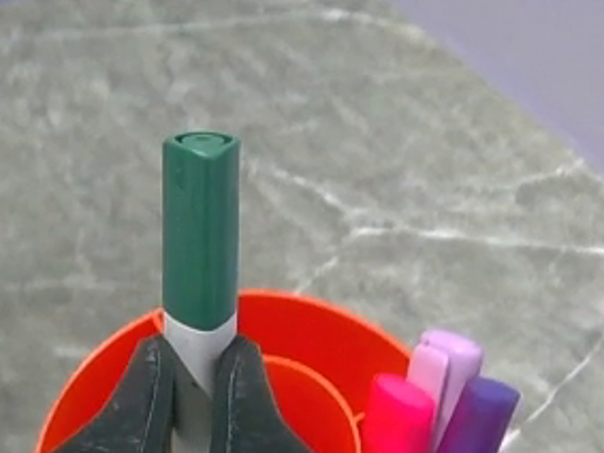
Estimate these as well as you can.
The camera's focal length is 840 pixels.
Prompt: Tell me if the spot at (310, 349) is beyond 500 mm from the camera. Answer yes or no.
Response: no

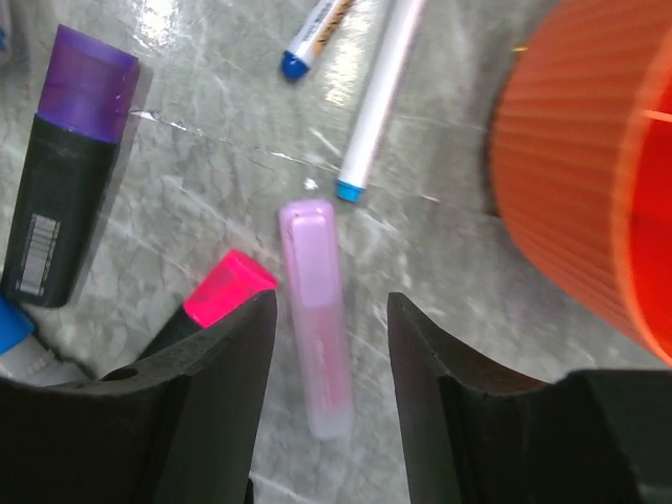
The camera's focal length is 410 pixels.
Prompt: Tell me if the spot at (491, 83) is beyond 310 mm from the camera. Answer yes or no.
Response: no

